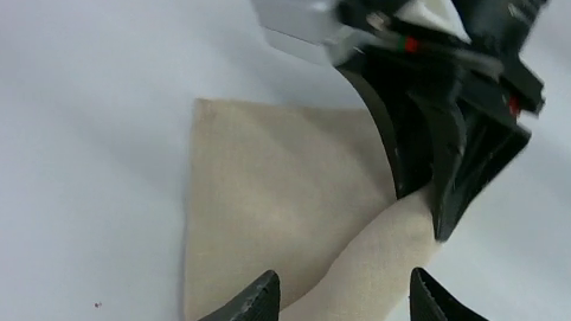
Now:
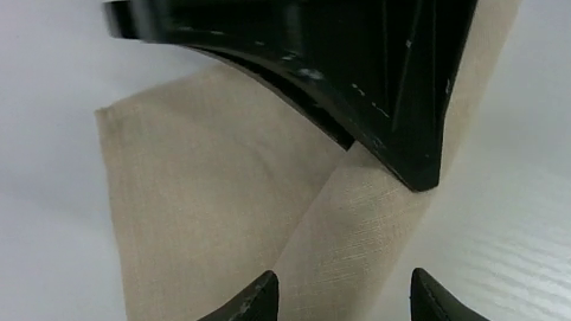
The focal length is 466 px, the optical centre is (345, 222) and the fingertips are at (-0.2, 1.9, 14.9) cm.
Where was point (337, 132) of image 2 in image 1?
[404, 181]
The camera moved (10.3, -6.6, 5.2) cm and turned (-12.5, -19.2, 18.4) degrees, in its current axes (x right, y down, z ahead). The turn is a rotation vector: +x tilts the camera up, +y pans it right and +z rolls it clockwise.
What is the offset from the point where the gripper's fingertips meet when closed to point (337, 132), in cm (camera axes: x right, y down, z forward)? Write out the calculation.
In image 1: (404, 181)
Lens distortion: small
With the camera's turn undone = (404, 181) rotated by (12.5, 19.2, -18.4) degrees = (544, 18)
Disparity in x = 544 − 337 = 207 px
Pixels from centre = 544 − 345 = 199 px
Depth = (focal length × move right − pixels from centre × move ahead) ÷ disparity = (466 × 10.3 − 199 × 5.2) ÷ 207 = (4799.8 − 1034.8) ÷ 207 = 3765 ÷ 207 = 18.2 cm
Right of the camera = (x − centre x) × depth ÷ focal length = (337 − 345) × 18.2 ÷ 466 = -0.3 cm
Down from the camera = (y − centre y) × depth ÷ focal length = (132 − 222) × 18.2 ÷ 466 = -3.5 cm
Offset = (right, down, depth) − fingertips = (-0.3, -3.5, 18.2) − (-0.2, 1.9, 14.9) = (-0.1, -5.4, 3.3) cm
If I closed now, would that point be between the fingertips? no
